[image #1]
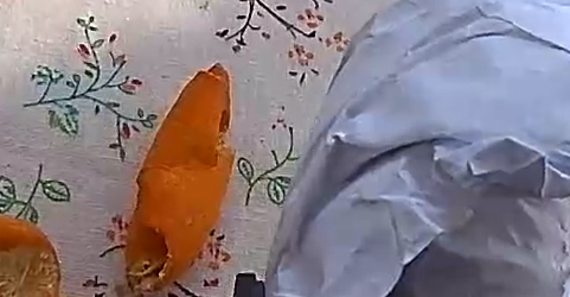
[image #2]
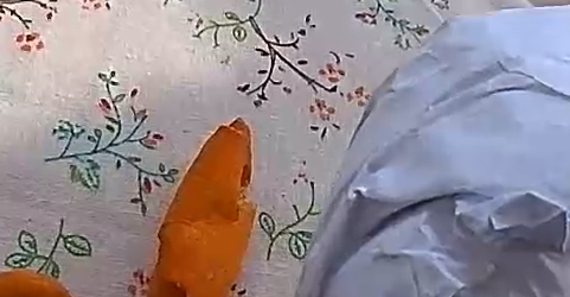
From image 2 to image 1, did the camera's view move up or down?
down
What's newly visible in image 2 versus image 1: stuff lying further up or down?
up
